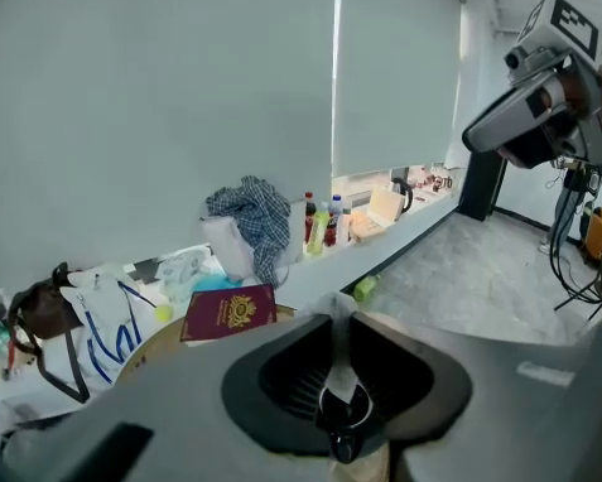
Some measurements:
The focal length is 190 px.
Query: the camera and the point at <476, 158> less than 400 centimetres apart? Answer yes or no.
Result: yes
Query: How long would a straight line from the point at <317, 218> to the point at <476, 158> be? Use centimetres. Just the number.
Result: 243.8
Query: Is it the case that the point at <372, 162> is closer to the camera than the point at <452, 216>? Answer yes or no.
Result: yes
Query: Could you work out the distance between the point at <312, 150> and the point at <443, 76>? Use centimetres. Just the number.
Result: 158.3
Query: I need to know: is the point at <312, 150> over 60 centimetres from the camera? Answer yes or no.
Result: yes
